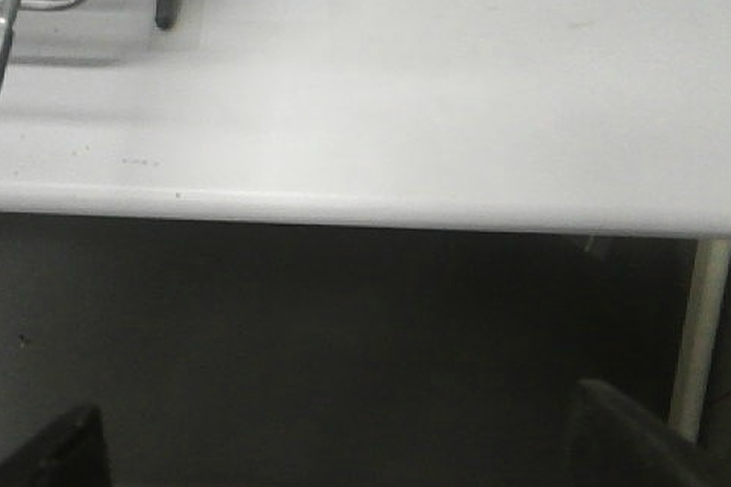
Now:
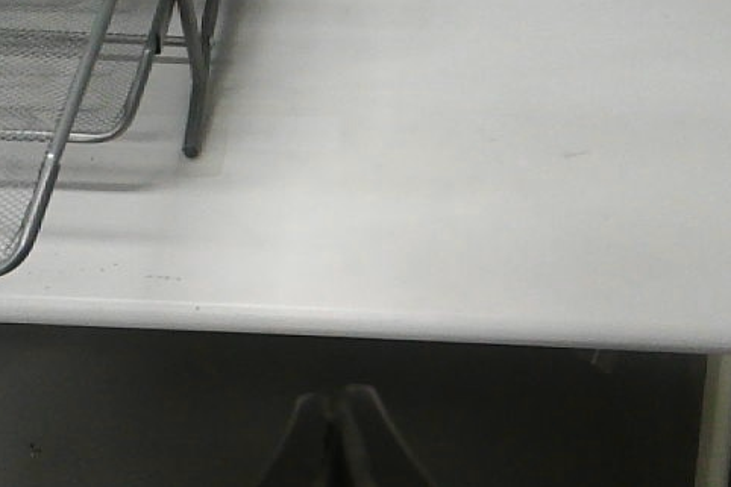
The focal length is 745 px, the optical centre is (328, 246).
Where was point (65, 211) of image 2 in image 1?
[31, 89]
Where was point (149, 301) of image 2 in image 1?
[125, 186]
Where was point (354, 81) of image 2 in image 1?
out of view
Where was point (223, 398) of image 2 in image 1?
[212, 287]
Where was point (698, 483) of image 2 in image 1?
[683, 364]
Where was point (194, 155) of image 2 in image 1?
[169, 26]
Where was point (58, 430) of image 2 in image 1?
[47, 320]
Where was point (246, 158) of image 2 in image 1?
[225, 30]
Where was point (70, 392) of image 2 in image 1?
[57, 282]
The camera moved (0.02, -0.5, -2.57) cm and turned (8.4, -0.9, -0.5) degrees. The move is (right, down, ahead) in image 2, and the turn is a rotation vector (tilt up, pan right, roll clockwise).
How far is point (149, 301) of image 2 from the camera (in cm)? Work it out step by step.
In image 1: (125, 186)
Lens distortion: small
With the camera's turn undone = (125, 186) rotated by (-8.4, 0.9, 0.5) degrees = (138, 294)
Disparity in x = 138 - 149 = -11 px
Pixels from centre = 138 - 328 = -190 px
Depth = (focal length × move right - pixels from centre × move ahead) / disparity = (745 × 0.02 - (-190) × (-2.57)) / (-11) = (14.9 - 488.3) / (-11) = -473.4 / (-11) = 43.0 cm
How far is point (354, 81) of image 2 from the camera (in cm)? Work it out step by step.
In image 1: out of view, so can't triangulate
Estimated depth ≈ 51.4 cm
